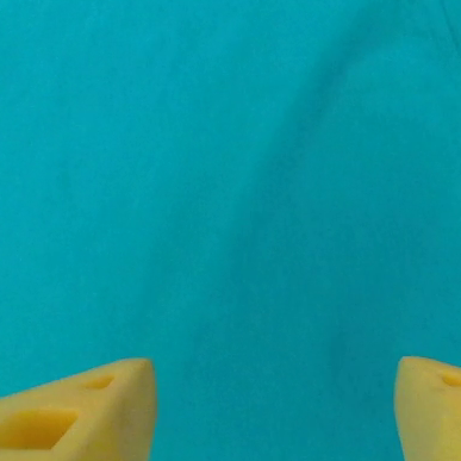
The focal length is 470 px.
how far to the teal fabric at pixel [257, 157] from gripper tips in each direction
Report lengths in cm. 0.6 left, 1.8 up and 7.9 forward
